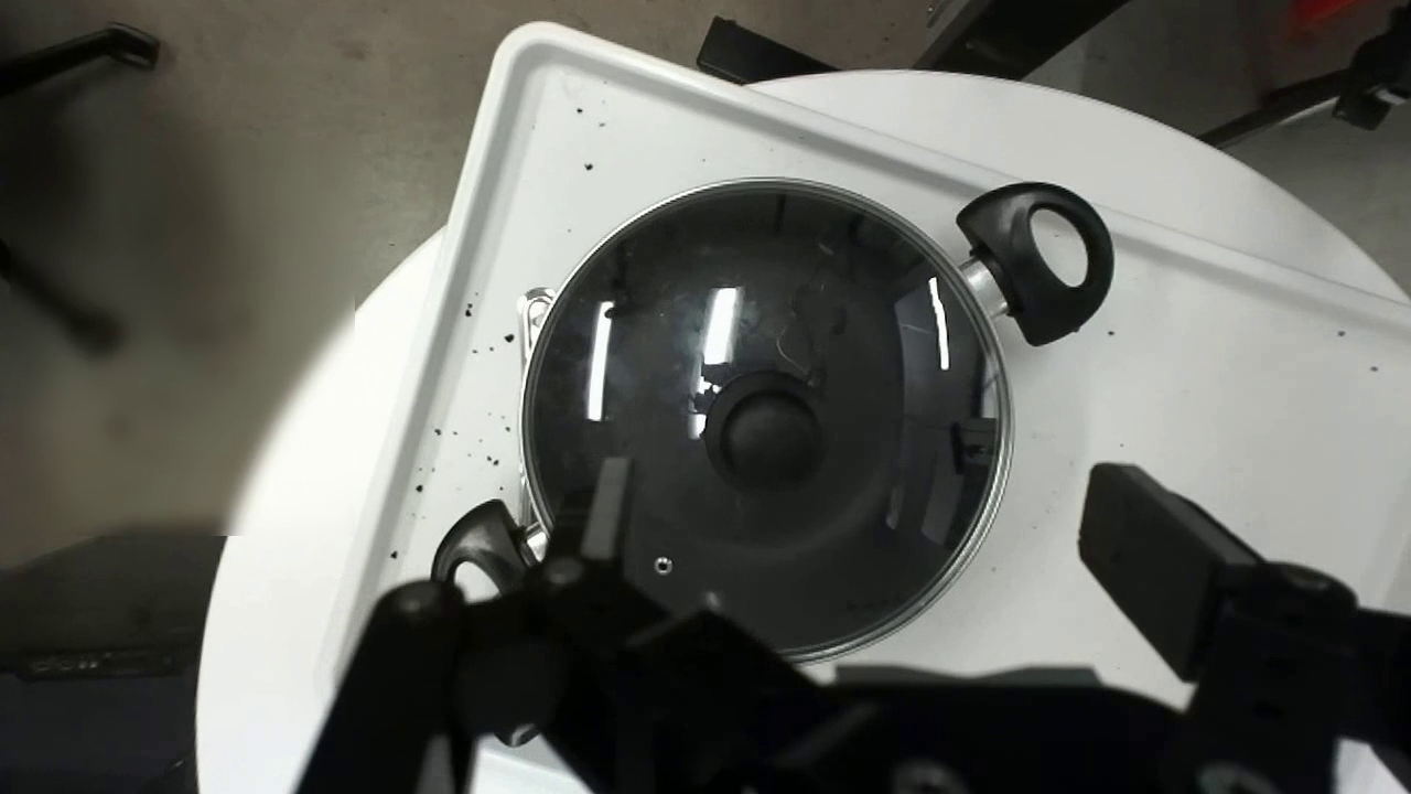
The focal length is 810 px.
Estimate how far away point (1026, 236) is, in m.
0.400
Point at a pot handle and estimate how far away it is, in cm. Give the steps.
Location: (1030, 265)
Opposite edges: (1004, 187), (1088, 320)
Size in the image = √((1088 - 1004)² + (320 - 187)²) = 157 px
Real size ≈ 7.8 cm
Distance from the camera = focal length × real size / size in the image = 810 × 7.8 / 157 = 40.2 cm
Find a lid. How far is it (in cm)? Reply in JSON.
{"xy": [849, 321], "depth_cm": 46.5}
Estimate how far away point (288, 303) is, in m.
1.319
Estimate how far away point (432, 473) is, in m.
0.546
